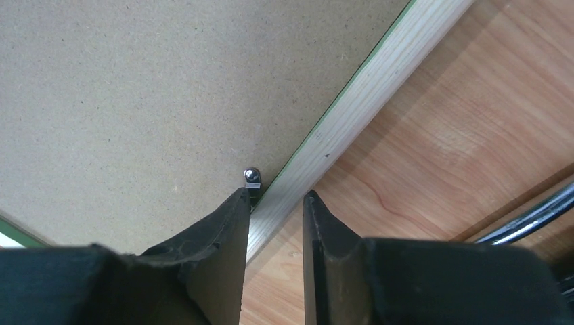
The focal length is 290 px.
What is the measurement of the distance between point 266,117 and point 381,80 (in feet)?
0.17

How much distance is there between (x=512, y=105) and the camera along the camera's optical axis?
118mm

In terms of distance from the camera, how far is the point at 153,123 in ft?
0.47

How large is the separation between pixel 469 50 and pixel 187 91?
0.391ft

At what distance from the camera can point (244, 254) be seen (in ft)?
0.38

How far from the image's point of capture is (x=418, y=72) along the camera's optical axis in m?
0.12

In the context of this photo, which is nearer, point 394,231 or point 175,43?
point 175,43

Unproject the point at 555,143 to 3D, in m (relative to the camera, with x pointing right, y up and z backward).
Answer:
(0.115, 0.007, -0.121)

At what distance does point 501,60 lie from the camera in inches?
4.42

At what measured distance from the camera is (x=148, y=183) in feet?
0.53

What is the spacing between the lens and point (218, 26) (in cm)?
11.7

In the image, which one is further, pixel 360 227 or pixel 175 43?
pixel 360 227

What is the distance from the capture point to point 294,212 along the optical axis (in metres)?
0.16

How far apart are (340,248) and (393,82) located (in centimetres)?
6.6

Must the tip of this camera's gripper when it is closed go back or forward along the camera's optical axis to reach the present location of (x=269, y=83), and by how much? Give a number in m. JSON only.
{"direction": "back", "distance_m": 0.026}

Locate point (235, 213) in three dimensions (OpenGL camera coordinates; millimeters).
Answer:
(-18, -19, -106)

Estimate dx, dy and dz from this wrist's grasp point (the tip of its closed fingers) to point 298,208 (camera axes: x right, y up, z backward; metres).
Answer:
(0.014, -0.008, -0.009)

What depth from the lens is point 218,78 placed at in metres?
0.13

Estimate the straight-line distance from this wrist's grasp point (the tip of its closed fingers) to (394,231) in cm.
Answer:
6.9

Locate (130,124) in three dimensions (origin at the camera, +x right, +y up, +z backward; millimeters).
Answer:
(-78, 18, -147)

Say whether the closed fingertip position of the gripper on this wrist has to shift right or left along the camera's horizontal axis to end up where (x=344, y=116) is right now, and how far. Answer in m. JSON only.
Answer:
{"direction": "right", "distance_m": 0.030}

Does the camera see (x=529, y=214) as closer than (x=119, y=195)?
Yes

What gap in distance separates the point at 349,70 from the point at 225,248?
8.1 cm

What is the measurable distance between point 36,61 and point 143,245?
117 millimetres

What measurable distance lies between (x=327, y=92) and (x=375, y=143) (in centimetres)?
3.6
